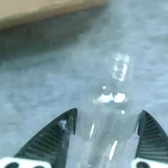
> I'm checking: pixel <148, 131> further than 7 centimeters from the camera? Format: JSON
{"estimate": true}
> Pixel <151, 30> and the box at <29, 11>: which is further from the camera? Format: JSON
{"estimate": "pixel <151, 30>"}
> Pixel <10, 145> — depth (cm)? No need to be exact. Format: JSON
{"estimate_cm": 15}
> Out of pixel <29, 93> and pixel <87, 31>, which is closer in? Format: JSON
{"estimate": "pixel <87, 31>"}
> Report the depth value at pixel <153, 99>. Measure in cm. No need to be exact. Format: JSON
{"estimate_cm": 12}
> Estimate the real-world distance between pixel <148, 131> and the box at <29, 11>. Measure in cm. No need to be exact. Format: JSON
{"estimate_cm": 9}
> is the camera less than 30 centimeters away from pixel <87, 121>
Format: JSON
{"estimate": true}
